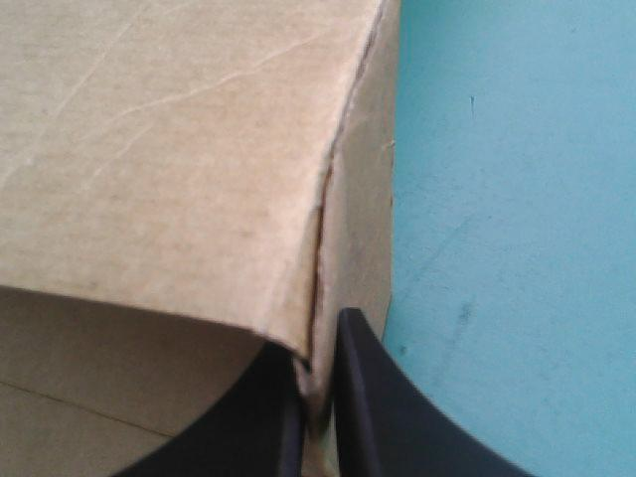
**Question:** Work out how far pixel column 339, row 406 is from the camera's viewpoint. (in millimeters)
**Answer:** about 98 mm

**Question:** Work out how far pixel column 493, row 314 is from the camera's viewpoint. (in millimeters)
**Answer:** about 254 mm

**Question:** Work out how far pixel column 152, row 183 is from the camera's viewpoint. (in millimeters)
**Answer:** about 90 mm

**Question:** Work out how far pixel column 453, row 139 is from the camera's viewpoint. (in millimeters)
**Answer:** about 306 mm

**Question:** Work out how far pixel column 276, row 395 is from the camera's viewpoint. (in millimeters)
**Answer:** about 81 mm

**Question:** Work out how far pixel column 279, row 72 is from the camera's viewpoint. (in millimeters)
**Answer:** about 103 mm

